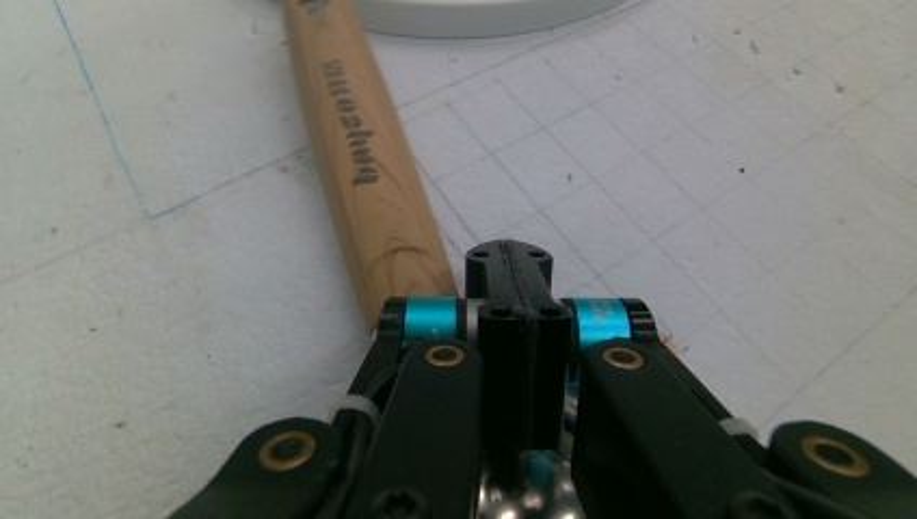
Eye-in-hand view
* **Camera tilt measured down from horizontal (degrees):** 61
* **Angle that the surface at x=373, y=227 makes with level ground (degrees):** 11
